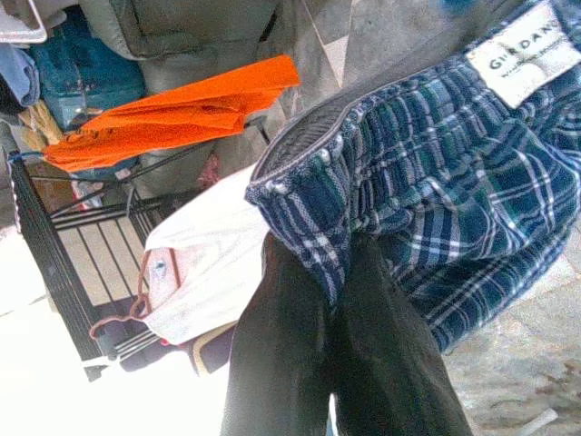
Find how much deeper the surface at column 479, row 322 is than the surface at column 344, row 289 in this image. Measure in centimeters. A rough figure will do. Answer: 4 cm.
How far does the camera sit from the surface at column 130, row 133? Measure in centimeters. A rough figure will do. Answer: 81 cm.
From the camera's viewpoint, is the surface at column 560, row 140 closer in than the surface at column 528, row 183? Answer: No.
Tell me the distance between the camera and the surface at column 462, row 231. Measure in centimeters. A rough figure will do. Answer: 10 cm.
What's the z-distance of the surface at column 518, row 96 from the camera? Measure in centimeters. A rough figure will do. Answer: 11 cm.
